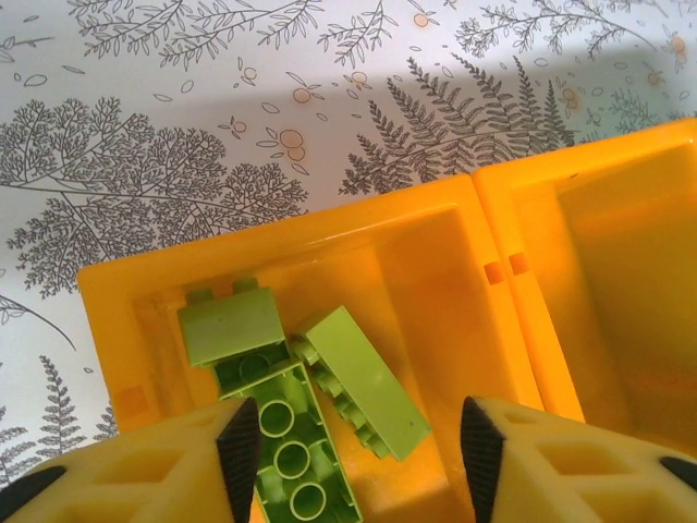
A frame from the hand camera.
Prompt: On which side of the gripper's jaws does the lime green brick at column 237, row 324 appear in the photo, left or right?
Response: left

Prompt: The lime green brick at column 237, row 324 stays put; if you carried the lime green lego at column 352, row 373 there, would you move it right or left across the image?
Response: left

